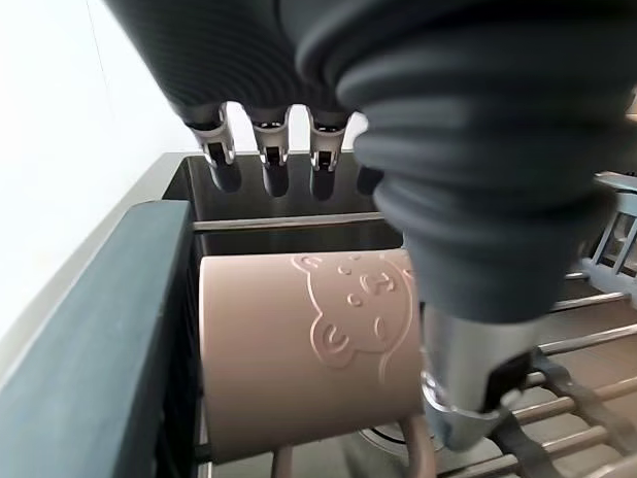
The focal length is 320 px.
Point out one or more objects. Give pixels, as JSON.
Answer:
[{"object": "embossed bear", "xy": [349, 318]}]

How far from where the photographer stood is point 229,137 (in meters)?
0.143

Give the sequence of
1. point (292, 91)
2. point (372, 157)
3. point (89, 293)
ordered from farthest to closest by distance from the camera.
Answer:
point (89, 293)
point (292, 91)
point (372, 157)

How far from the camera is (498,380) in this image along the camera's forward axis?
70 mm

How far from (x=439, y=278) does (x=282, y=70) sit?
0.059 m

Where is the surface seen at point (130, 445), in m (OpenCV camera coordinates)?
(-0.038, 0.042, 0.063)

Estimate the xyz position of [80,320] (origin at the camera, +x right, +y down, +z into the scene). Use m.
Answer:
(-0.071, 0.025, 0.096)

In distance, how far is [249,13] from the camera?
63mm

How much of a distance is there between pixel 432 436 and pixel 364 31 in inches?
4.30

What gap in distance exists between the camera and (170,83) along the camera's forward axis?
0.282 ft

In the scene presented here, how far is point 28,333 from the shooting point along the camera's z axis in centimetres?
10.3

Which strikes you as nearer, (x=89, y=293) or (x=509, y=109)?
(x=509, y=109)

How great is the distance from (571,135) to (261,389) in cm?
9.1

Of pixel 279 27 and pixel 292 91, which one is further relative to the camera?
pixel 292 91

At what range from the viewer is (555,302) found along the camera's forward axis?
0.061 metres

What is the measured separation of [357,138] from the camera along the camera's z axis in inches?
2.57

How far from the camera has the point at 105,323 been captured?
0.093 meters

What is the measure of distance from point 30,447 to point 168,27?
8.9cm
